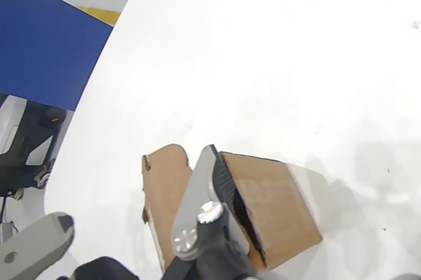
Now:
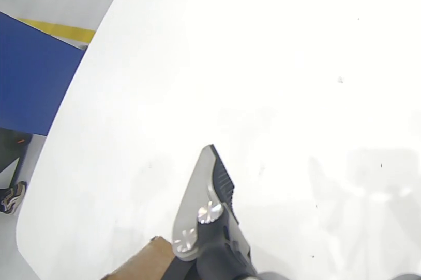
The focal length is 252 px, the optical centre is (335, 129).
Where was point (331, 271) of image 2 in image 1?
[409, 247]
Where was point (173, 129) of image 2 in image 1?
[214, 85]
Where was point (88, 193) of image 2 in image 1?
[120, 155]
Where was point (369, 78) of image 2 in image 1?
out of view
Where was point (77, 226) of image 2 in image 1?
[107, 190]
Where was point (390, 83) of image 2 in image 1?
out of view
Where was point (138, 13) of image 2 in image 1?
out of view
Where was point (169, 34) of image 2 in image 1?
out of view
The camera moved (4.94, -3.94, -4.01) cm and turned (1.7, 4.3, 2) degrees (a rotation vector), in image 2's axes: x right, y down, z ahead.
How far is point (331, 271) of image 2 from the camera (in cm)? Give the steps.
Match in image 1: (409, 247)
Lens distortion: small
Corrected for the turn = (409, 247) rotated by (-1.7, -4.3, -2) degrees = (394, 251)
Parallax in x = 394 - 331 = 63 px
Pixels from centre = 394 - 335 = 59 px
Depth = (focal length · move right - pixels from centre · move ahead) / parallax = (252 · 4.94 - 59 · (-4.01)) / 63 = (1244.88 - (-236.59)) / 63 = 1481.47 / 63 = 23.5 cm
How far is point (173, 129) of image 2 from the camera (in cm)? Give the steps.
Match in image 1: (214, 85)
Lens distortion: too large to triangulate
Depth by eye ≈ 33.0 cm
